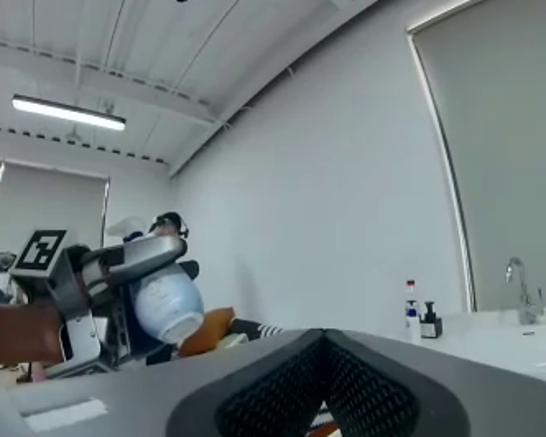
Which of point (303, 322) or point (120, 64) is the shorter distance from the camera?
Point (303, 322).
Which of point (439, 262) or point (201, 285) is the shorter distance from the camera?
Point (439, 262).
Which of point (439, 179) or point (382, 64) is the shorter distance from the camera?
Point (439, 179).
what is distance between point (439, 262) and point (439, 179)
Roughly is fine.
Roughly 0.4 meters.
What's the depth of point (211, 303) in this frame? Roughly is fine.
Roughly 2.6 meters.
